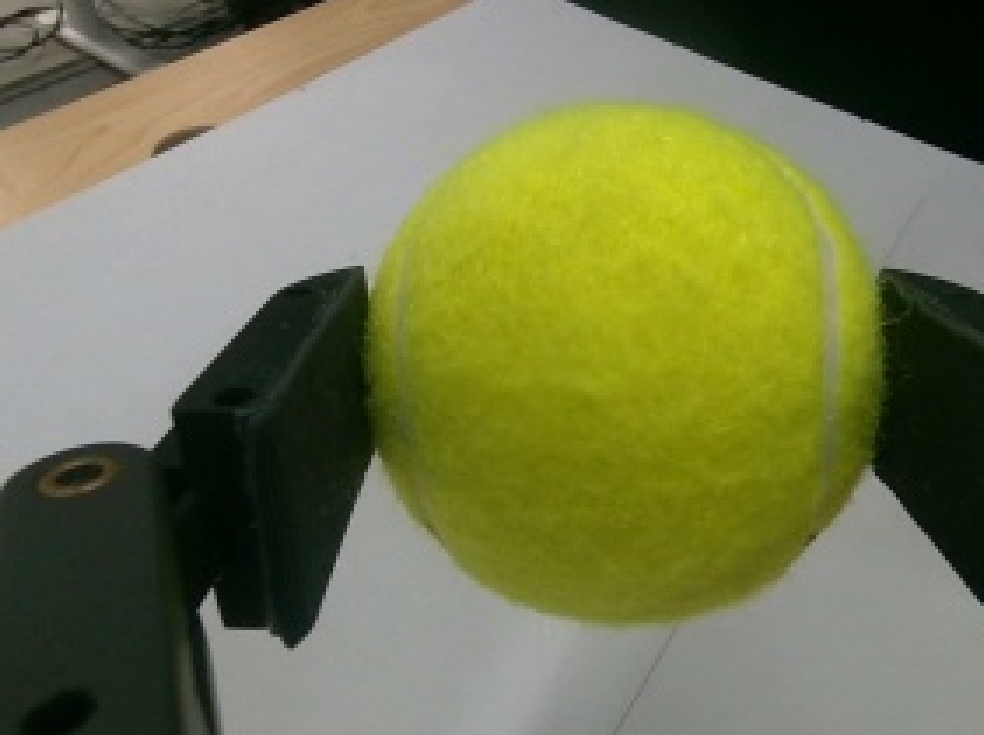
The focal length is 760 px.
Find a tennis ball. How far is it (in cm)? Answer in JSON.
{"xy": [625, 348], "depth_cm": 7.9}
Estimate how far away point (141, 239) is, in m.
0.303
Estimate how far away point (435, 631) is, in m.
0.209
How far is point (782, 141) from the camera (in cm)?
42.0
